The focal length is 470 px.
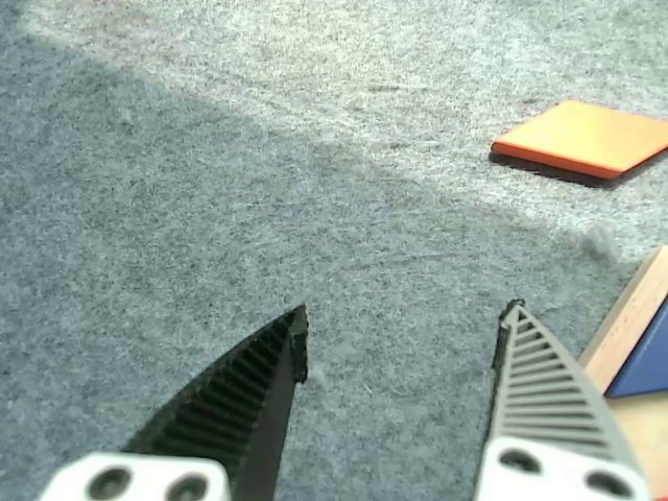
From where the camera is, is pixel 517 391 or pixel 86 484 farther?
pixel 517 391

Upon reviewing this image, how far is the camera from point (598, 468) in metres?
0.071

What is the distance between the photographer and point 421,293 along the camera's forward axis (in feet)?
0.577

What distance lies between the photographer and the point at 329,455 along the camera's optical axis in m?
0.164

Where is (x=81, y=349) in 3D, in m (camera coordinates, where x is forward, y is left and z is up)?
(0.175, 0.093, -0.036)

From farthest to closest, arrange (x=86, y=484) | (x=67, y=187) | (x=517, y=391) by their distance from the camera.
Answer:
(x=67, y=187) > (x=517, y=391) > (x=86, y=484)

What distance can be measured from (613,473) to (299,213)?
0.135 meters

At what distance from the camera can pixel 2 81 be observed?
201 millimetres

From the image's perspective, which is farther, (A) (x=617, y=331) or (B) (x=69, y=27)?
(B) (x=69, y=27)

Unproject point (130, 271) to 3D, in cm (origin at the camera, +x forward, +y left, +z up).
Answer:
(18.1, 7.7, -0.8)

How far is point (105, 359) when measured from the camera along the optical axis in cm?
17.3

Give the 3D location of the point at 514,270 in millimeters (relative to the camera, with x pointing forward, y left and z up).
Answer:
(177, -68, -7)

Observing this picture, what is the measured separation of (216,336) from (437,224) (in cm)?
9.4

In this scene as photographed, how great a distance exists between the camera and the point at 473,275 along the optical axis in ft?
0.580

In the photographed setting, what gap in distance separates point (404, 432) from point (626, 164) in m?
0.128

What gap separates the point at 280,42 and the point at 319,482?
17.5cm

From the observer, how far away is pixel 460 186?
18.5 centimetres

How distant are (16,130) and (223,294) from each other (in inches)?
4.46

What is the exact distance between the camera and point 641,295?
166mm

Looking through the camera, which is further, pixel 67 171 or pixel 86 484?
pixel 67 171

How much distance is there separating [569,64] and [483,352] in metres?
0.125

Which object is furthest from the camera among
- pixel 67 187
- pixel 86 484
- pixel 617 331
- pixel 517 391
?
pixel 67 187

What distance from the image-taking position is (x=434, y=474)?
162 mm
